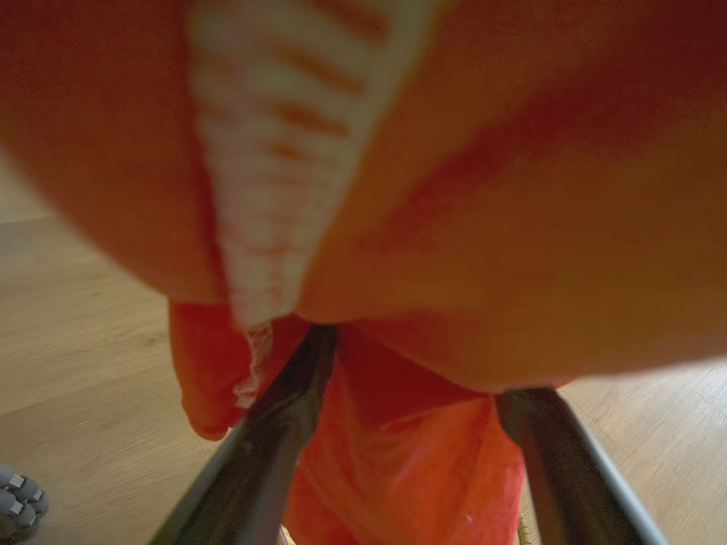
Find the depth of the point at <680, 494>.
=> 591 mm
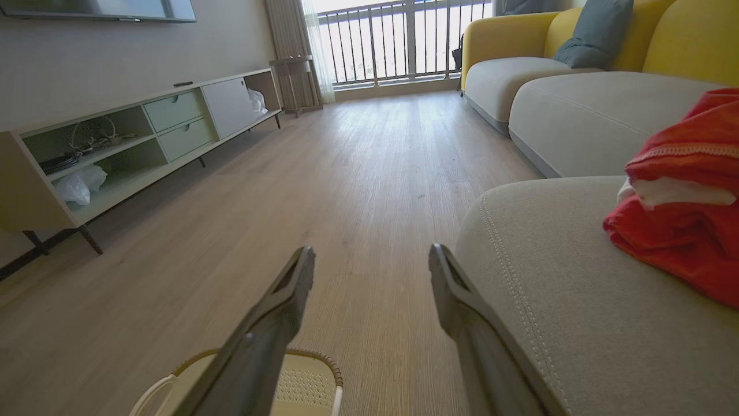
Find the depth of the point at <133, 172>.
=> 1392 mm
